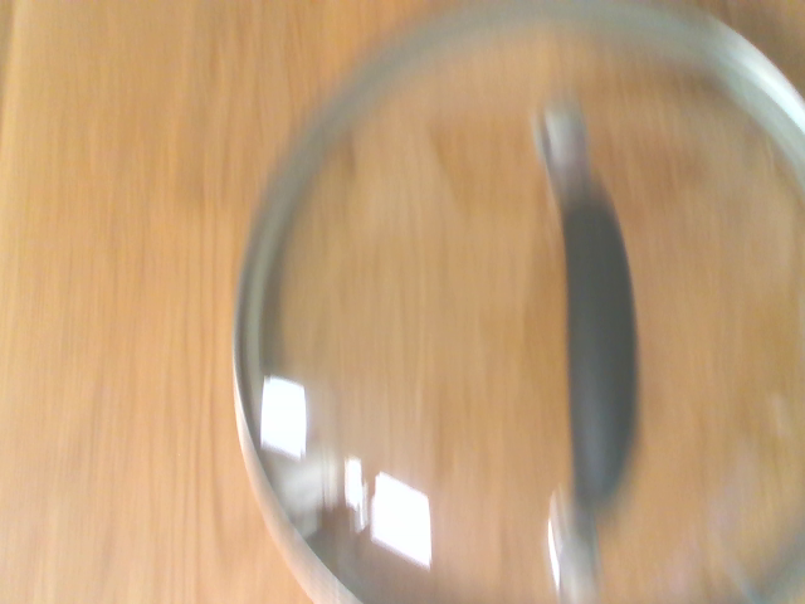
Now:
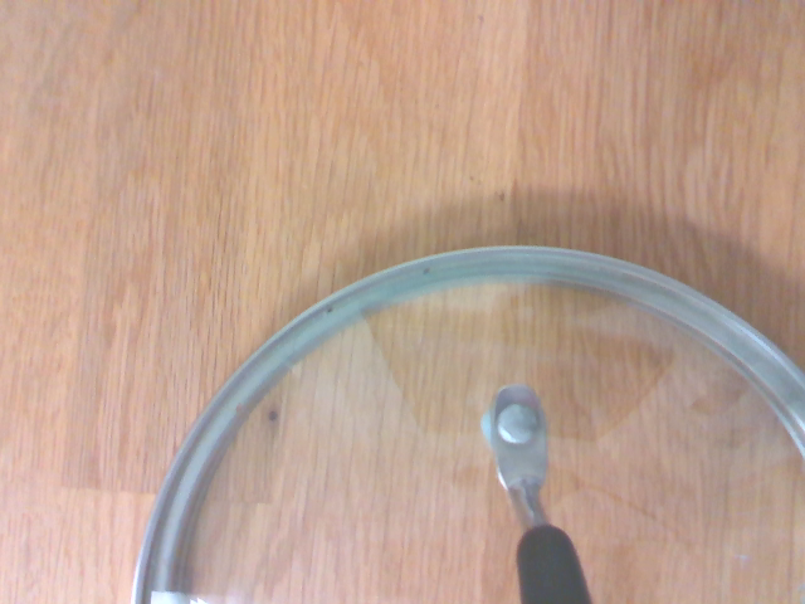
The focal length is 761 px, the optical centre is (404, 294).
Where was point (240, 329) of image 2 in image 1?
[317, 95]
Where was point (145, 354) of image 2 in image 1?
[235, 114]
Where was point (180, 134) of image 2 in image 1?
out of view
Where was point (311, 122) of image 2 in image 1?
out of view
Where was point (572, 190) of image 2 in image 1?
out of view
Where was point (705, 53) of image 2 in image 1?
out of view
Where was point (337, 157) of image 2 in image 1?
out of view
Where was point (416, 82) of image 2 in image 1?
out of view
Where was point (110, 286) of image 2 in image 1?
[207, 53]
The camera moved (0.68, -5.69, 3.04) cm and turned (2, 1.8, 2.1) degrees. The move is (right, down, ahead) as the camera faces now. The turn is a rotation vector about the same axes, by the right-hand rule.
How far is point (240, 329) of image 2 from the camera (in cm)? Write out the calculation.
Same point in image 1: (317, 95)
Lens distortion: small
Corrected for the turn = (317, 95) rotated by (-2, -1.8, -2.1) degrees = (287, 126)
Shift in y = 126 - 329 = -203 px
Pixels from centre = 126 - 294 = -168 px
Depth = (focal length * move down - pixels from centre * move ahead) / shift = (761 * (-5.69) - (-168) * 3.04) / (-203) = (-4330.09 - (-510.72)) / (-203) = -3819.37 / (-203) = 18.8 cm
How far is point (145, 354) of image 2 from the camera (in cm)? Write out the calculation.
Same point in image 1: (235, 114)
Lens distortion: small
Corrected for the turn = (235, 114) rotated by (-2, -1.8, -2.1) degrees = (205, 147)
Shift in y = 147 - 354 = -207 px
Pixels from centre = 147 - 294 = -147 px
Depth = (focal length * move down - pixels from centre * move ahead) / shift = (761 * (-5.69) - (-147) * 3.04) / (-207) = (-4330.09 - (-446.88)) / (-207) = -3883.21 / (-207) = 18.8 cm
